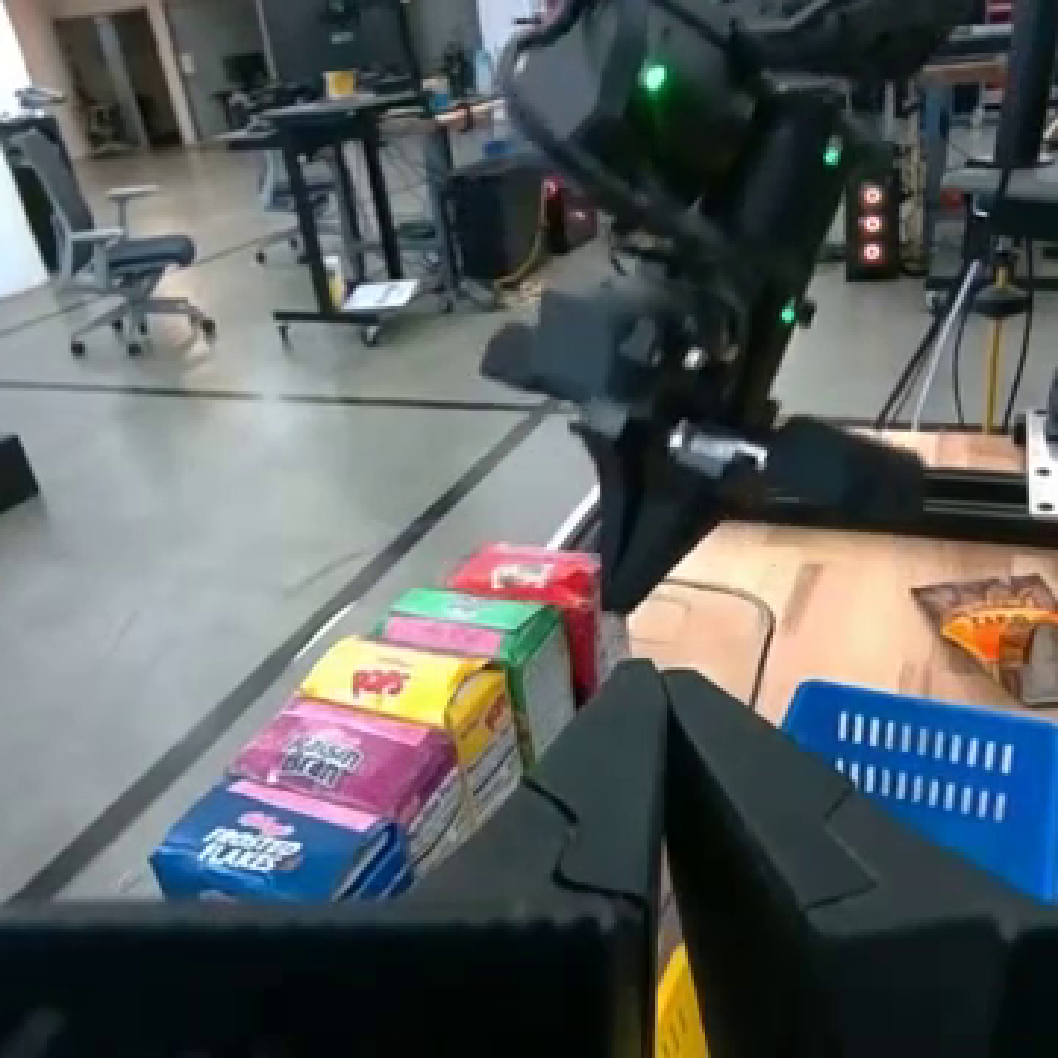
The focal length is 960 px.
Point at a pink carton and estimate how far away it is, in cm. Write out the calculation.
Pixel: (351, 759)
Endpoints: (272, 722), (457, 811)
Apparent size = sqrt((457 - 272)**2 + (811 - 722)**2) = 205 px
Real size ~ 7.3 cm
Depth = focal length * real size / apparent size = 960 * 7.3 / 205 = 34.2 cm
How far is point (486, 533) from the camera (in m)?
2.55
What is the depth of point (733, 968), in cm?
7.5
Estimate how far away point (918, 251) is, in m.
4.12
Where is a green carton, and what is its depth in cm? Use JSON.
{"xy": [451, 621], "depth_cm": 38.8}
